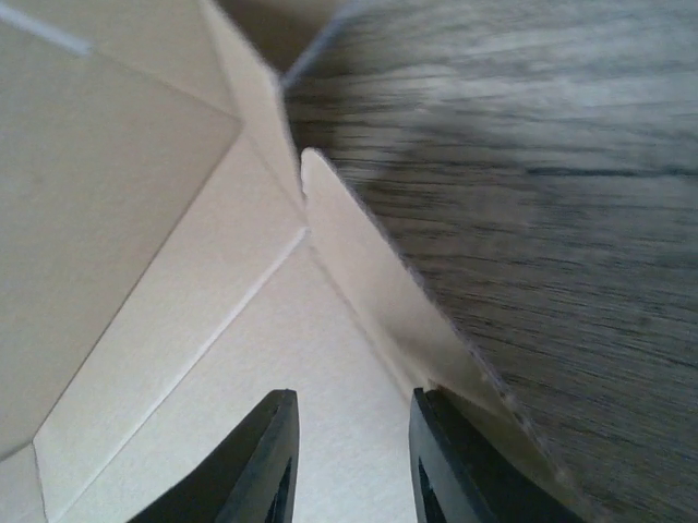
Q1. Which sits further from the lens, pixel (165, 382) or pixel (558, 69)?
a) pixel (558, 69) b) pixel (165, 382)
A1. b

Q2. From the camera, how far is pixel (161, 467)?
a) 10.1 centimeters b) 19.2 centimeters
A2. b

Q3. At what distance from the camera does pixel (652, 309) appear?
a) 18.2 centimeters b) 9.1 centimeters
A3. b

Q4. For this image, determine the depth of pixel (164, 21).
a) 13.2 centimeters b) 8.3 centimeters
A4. a

